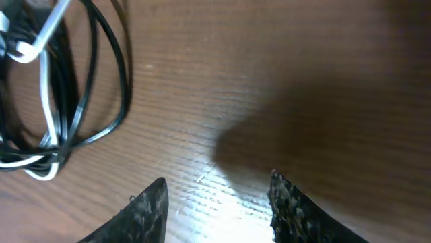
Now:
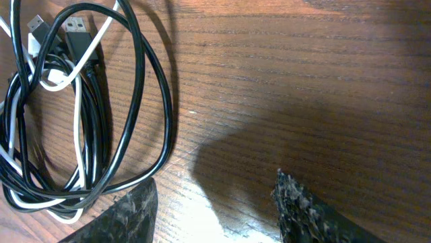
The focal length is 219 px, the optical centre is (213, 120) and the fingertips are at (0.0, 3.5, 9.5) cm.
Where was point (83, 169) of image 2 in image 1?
[55, 130]
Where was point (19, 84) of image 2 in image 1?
out of view
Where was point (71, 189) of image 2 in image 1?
[45, 147]
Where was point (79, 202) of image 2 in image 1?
[53, 156]
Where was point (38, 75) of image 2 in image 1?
[9, 50]
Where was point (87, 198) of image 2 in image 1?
[59, 152]
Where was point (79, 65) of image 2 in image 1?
[44, 40]
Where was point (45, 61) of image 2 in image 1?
[14, 36]
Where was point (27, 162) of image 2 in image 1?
[6, 131]
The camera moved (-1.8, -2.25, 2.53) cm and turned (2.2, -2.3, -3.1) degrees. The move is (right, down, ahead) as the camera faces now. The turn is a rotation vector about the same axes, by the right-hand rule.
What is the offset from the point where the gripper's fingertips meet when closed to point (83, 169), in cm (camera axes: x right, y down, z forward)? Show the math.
Same point in image 1: (55, 130)
Lens distortion: small
Without the rotation = (55, 130) rotated by (-2.2, 2.3, 3.1) degrees = (67, 130)
Shift in y = 130 - 169 = -39 px
Pixels from centre = 130 - 120 = 10 px
Depth = (focal length * move down - pixels from centre * move ahead) / shift = (219 * (-2.25) - 10 * 2.53) / (-39) = (-492.75 - 25.3) / (-39) = -518.05 / (-39) = 13.3 cm
Right of the camera = (x - centre x) * depth / focal length = (83 - 213) * 13.3 / 219 = -7.9 cm
Down from the camera = (y - centre y) * depth / focal length = (169 - 120) * 13.3 / 219 = 3.0 cm
From the fingertips = (right, down, depth) - fingertips = (-7.9, 3.0, 13.3) - (0.0, 3.5, 9.5) = (-7.9, -0.5, 3.8) cm
Between the fingers? no
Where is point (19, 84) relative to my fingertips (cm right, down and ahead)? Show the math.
Same point in image 1: out of view, so can't triangulate
Depth by eye ≈ 16.7 cm
Right of the camera = (x - centre x) * depth / focal length = (19 - 213) * 16.7 / 219 = -14.8 cm
Down from the camera = (y - centre y) * depth / focal length = (84 - 120) * 16.7 / 219 = -2.7 cm
From the fingertips = (right, down, depth) - fingertips = (-14.8, -2.7, 16.7) - (0.0, 3.5, 9.5) = (-14.8, -6.2, 7.2) cm
Between the fingers? no
